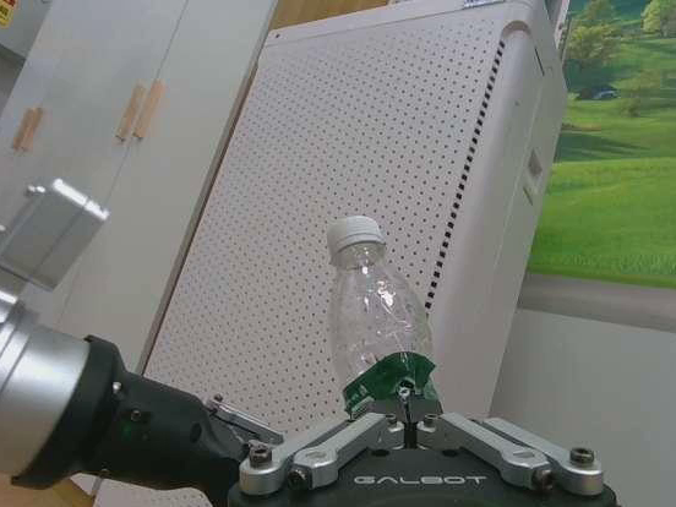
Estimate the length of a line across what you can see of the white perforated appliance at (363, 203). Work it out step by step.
Actual size ~ 58.4 cm
Opposite edges: (222, 168), (530, 246)
Size in the image = sqrt((530 - 222)**2 + (246 - 168)**2) = 318 px
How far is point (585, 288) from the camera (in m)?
1.009
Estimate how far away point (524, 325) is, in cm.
105.8
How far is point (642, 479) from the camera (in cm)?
86.3
